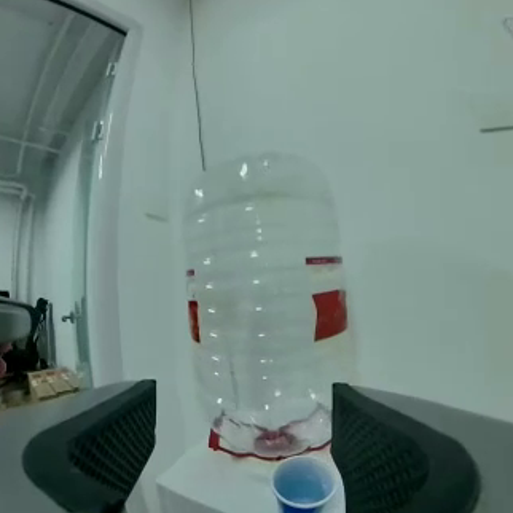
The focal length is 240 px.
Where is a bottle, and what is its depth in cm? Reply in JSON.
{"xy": [265, 279], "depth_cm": 27.1}
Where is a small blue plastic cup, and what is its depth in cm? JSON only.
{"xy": [301, 480], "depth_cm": 23.1}
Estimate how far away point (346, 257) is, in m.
0.502
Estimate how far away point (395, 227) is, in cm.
43.5
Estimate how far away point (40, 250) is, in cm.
318.2
